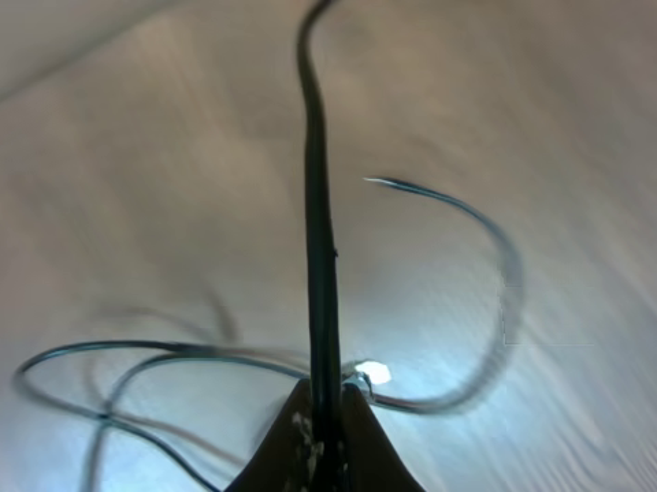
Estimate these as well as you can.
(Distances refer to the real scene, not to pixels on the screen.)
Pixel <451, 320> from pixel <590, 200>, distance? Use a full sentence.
As the crow flies, pixel <451, 320> to pixel <590, 200> is 5.8 inches.
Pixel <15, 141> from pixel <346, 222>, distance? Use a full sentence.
As the crow flies, pixel <15, 141> to pixel <346, 222> is 10.9 inches.
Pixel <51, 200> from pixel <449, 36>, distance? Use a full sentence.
As the crow flies, pixel <51, 200> to pixel <449, 36> is 13.7 inches.
